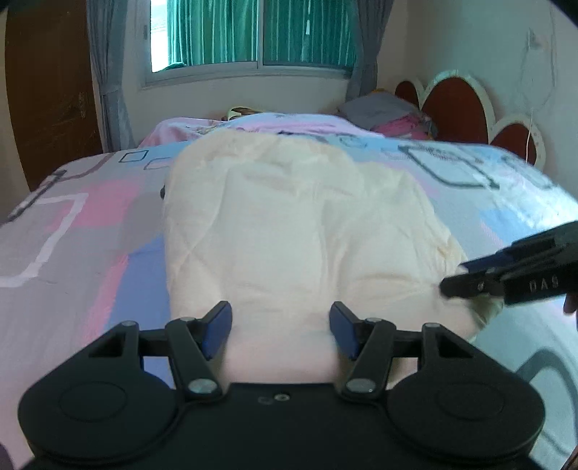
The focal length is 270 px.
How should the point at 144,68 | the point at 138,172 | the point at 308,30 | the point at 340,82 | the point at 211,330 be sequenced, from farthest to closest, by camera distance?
the point at 340,82 > the point at 308,30 > the point at 144,68 > the point at 138,172 > the point at 211,330

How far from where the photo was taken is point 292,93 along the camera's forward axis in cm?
185.3

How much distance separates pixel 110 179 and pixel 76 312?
1.172ft

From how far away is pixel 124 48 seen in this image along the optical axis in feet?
4.059

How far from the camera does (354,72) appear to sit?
1.816 m

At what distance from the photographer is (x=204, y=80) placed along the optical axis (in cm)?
162.0

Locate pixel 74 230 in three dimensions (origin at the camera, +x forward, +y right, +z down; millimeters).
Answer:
(317, -319, -24)

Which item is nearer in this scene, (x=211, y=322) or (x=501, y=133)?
(x=211, y=322)

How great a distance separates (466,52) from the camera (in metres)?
1.163

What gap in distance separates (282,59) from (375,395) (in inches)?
87.06

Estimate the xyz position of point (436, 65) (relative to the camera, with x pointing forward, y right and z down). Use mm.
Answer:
(1475, 1165, -1384)

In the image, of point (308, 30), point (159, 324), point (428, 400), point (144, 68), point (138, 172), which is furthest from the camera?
point (308, 30)

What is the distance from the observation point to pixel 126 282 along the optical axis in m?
0.255

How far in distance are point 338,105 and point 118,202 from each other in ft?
6.768

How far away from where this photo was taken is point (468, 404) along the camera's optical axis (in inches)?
1.79

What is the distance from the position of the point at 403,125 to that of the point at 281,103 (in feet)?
3.077

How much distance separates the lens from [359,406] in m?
0.054

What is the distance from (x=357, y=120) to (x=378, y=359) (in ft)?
6.101

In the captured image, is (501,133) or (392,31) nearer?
(501,133)

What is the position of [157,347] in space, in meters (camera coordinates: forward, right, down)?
(0.089, -0.048, 0.038)

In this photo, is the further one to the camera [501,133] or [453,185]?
[501,133]

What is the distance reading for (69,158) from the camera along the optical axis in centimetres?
151.0

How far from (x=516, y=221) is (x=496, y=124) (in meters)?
1.242
